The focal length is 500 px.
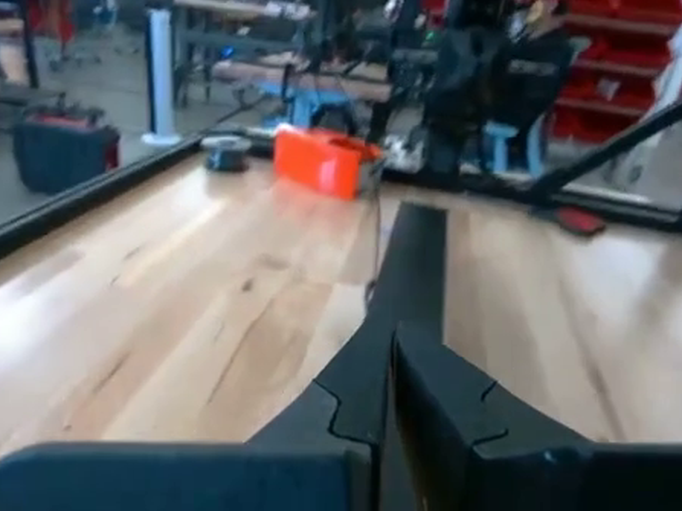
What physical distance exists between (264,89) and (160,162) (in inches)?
62.01

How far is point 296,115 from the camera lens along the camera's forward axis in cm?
226.7

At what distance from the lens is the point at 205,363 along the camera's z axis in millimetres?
331

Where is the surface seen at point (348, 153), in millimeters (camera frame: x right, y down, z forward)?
(10, -130, 631)

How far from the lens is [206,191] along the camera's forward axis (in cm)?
61.5

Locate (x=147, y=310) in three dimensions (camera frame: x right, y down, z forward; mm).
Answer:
(-148, 42, 377)

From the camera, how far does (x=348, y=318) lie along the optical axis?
0.402m

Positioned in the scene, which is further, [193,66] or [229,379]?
[193,66]

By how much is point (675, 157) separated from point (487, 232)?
160.21 inches

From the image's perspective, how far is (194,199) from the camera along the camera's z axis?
1.933 ft

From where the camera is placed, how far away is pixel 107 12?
4.551 metres

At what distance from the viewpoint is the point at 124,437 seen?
0.884 ft

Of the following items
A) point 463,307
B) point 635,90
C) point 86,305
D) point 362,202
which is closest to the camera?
point 86,305

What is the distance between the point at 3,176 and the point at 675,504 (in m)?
3.431

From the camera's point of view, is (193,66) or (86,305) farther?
(193,66)

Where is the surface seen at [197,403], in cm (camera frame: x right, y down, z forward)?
(-8.7, 8.9, 29.8)

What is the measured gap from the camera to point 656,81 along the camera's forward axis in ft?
12.797

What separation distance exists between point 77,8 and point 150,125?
6.004ft

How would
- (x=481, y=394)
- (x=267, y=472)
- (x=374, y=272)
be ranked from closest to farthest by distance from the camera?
(x=267, y=472) → (x=481, y=394) → (x=374, y=272)

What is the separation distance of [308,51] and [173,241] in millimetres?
1986

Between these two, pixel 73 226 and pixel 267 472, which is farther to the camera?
pixel 73 226

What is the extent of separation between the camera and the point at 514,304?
454mm

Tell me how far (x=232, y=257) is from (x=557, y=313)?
1.002ft
